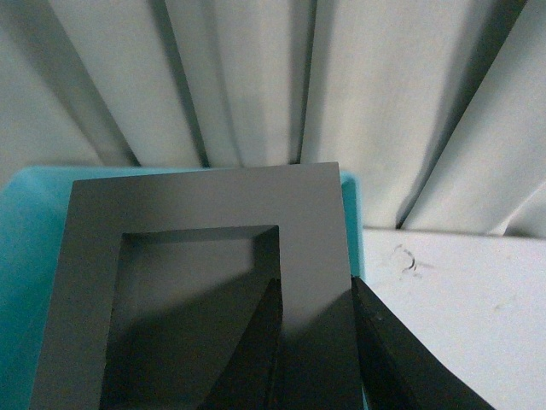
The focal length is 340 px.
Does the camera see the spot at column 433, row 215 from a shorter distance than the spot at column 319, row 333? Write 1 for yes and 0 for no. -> 0
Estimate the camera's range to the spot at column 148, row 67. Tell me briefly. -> Roughly 0.232m from the viewpoint.
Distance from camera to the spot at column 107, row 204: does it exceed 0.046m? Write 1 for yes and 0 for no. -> 1
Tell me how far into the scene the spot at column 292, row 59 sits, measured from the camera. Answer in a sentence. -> That's 0.211m.
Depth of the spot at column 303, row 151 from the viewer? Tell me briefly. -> About 0.270m from the camera.
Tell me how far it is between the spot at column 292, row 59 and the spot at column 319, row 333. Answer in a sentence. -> That's roughly 0.176m.
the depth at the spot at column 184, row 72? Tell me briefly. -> Maybe 0.233m.
